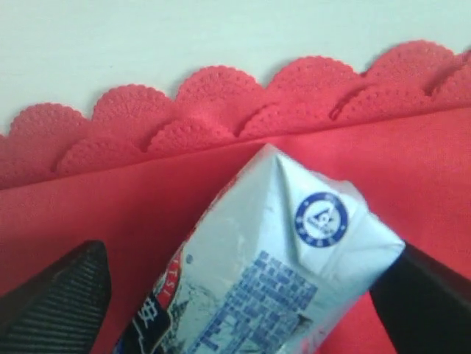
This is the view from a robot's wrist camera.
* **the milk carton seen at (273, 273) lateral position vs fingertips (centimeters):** 0.9 right
